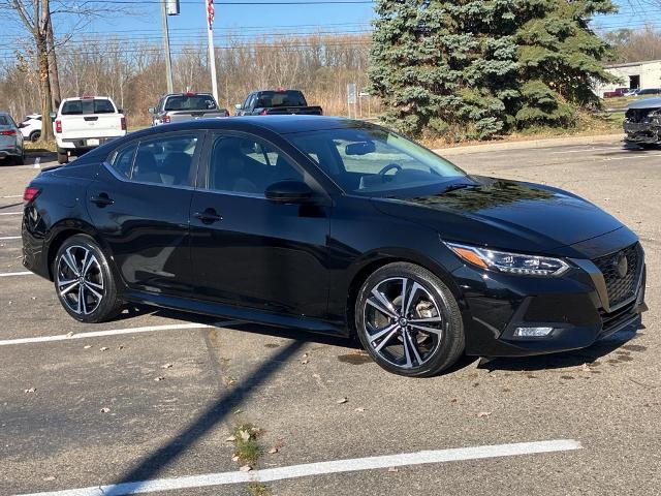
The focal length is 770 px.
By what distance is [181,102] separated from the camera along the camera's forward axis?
81.1 ft

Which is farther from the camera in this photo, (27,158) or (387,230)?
(27,158)

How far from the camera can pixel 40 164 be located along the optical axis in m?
24.0

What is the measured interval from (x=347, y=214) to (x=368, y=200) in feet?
0.52

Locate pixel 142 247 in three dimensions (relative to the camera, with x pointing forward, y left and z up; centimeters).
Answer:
(576, 141, 0)

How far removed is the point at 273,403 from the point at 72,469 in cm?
118

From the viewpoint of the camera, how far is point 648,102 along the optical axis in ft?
59.2

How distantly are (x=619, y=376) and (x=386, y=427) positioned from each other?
153 cm

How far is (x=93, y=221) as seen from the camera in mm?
6035

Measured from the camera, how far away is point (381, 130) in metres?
6.14

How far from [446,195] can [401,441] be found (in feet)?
5.93

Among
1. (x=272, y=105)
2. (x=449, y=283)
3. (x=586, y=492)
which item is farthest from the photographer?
(x=272, y=105)

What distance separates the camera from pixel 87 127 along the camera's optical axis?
22.5 m

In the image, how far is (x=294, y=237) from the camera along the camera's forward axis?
16.3 feet

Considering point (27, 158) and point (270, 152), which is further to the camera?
point (27, 158)

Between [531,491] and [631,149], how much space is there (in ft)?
58.6

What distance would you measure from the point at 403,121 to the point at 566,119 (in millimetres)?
5387

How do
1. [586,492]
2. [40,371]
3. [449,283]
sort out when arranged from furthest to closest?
[40,371] → [449,283] → [586,492]

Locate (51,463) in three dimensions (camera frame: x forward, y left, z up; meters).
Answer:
(3.81, 1.39, -1.07)

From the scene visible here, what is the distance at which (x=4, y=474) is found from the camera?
12.2 feet

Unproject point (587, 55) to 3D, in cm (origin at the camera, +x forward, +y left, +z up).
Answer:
(2484, -830, 623)

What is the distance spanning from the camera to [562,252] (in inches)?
171
